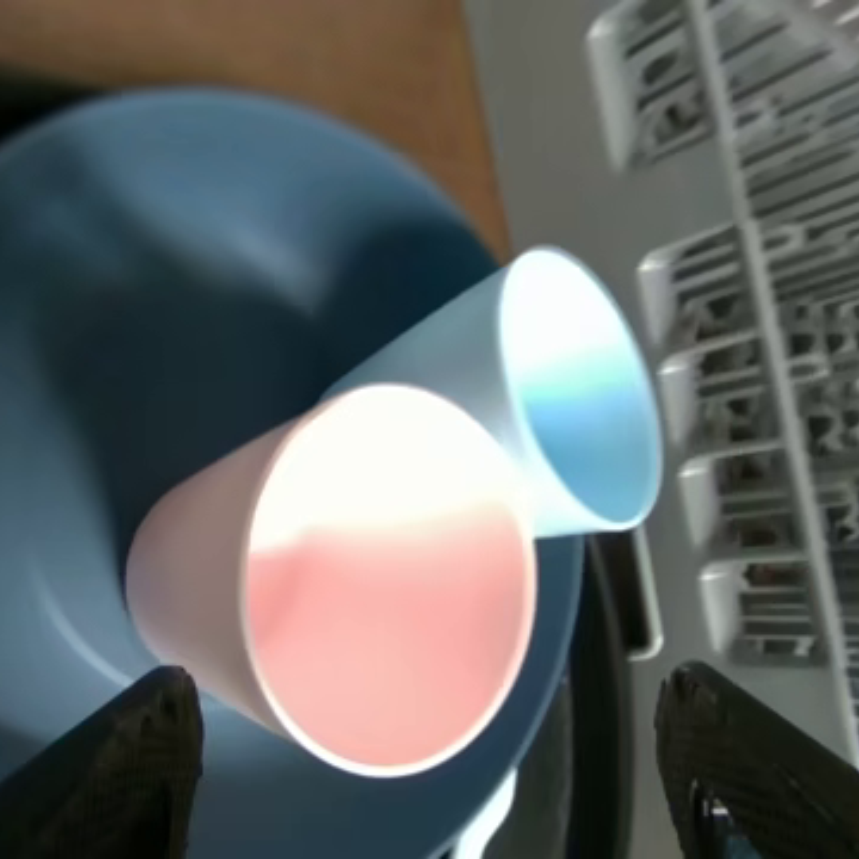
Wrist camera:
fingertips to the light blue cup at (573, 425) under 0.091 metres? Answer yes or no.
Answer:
no
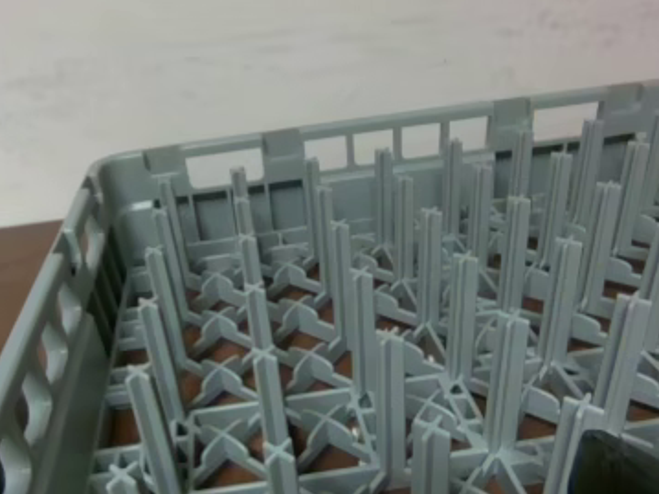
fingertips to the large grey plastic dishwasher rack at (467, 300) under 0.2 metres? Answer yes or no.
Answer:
no
